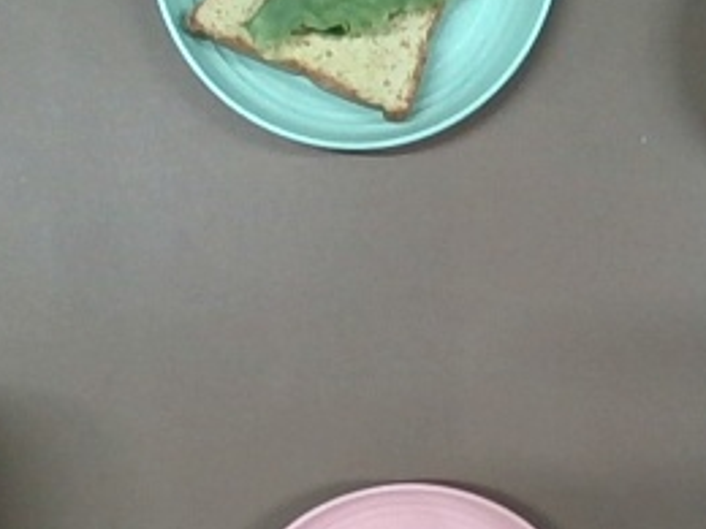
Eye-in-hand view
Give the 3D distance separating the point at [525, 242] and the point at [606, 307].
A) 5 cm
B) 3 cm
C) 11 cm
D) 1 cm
A)
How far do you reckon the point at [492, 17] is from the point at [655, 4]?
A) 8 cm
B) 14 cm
A)
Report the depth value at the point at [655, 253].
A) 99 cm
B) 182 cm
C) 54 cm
C)
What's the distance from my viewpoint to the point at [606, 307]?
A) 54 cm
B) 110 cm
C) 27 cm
A)
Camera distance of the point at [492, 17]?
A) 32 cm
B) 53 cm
B)
